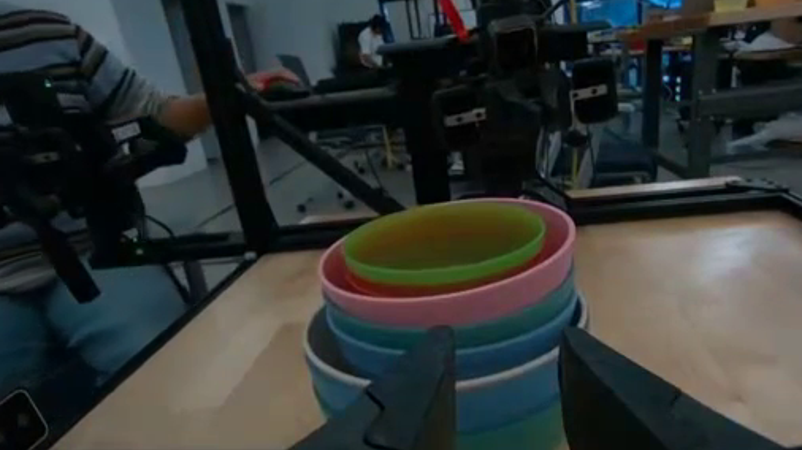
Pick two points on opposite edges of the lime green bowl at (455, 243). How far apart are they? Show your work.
Physical size: about 11.8 cm
Edges: (344, 254), (545, 234)
Size in pixels = sqrt((545 - 344)^2 + (254 - 234)^2) = 202 px
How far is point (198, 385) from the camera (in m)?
0.444
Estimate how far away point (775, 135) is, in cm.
238.4
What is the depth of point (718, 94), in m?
2.015
